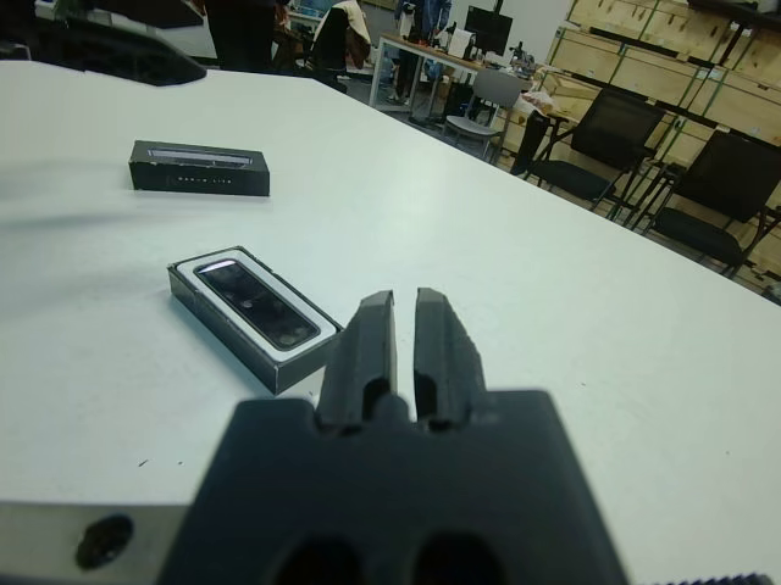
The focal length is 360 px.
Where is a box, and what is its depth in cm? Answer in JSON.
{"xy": [272, 328], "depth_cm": 20.1}
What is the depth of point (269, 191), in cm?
36.1
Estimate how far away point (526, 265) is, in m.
0.385
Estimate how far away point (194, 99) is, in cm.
54.7
